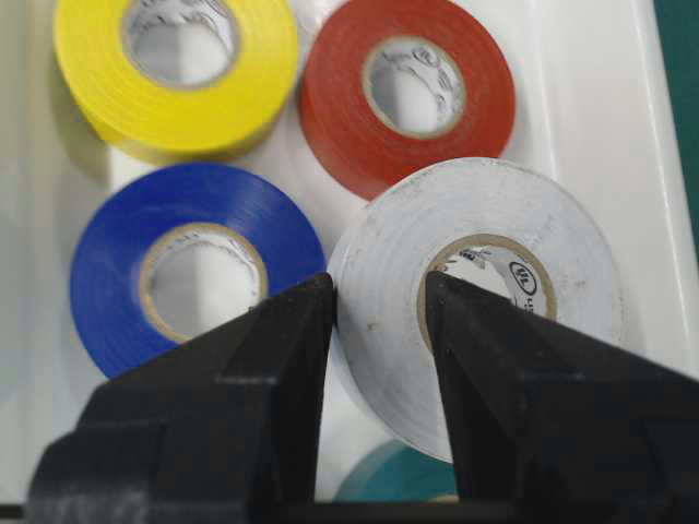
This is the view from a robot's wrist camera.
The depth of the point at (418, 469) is 21.7 cm.
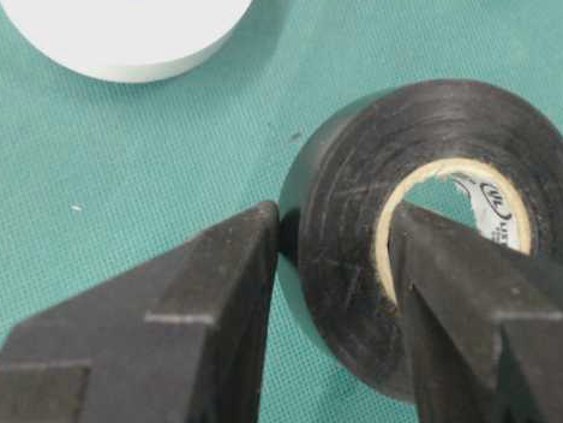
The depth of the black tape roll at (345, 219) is 14.8 cm.
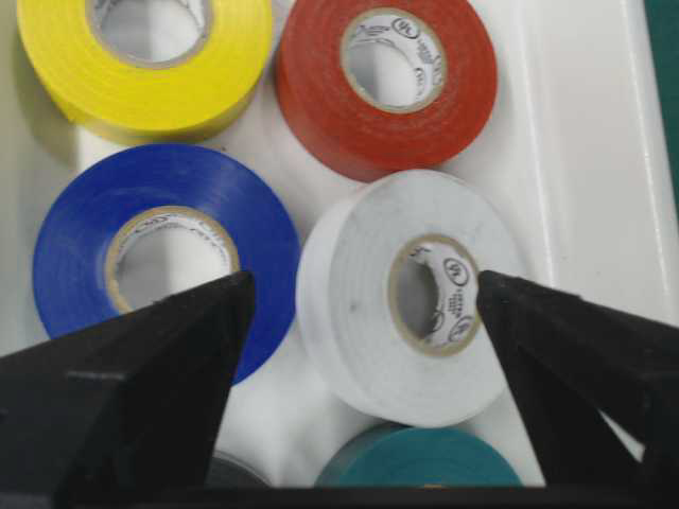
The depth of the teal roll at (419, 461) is 20.8 cm.
